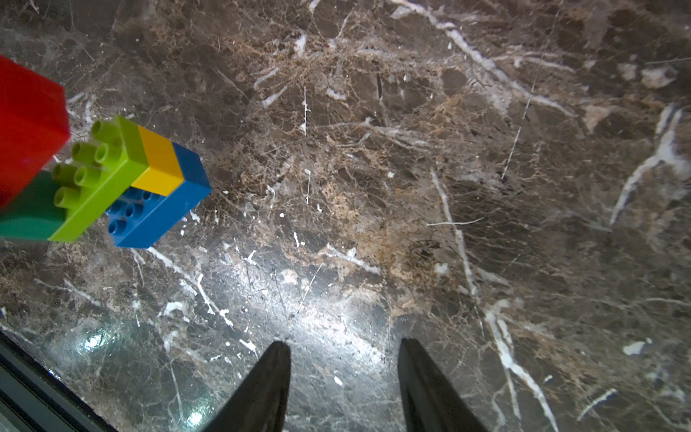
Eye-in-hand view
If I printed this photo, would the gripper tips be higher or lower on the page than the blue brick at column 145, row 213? lower
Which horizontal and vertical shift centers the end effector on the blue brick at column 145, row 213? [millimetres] left: 122 millimeters; up: 23 millimeters
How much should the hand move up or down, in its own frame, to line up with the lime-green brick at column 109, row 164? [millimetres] up: 56 millimeters
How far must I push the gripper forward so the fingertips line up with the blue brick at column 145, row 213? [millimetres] 68 millimeters
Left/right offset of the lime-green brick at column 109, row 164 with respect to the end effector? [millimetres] left: 114 millimeters
